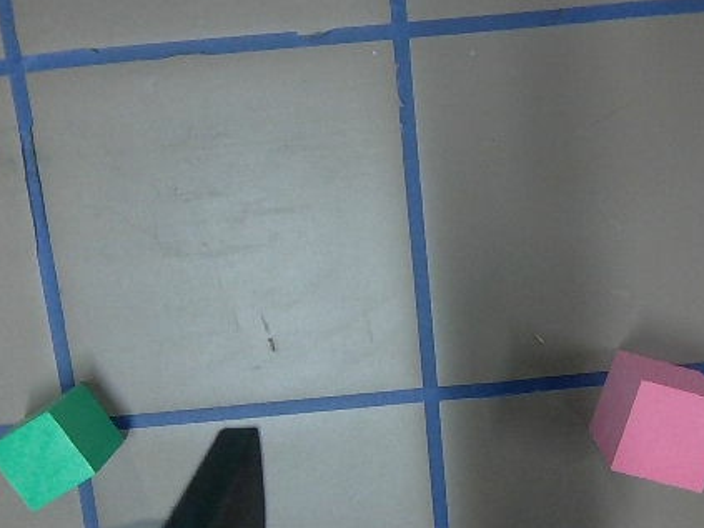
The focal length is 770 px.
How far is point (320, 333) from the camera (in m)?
0.514
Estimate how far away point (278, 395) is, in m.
0.520
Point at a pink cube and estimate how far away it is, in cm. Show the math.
Pixel: (661, 420)
Endpoints: (641, 477), (678, 367)
Size in pixels = √((678 − 641)² + (477 − 367)²) = 116 px
Actual size ≈ 7.4 cm
Distance from the camera = focal length × actual size / size in pixels = 770 × 7.4 / 116 = 49.1 cm
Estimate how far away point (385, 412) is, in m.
0.522
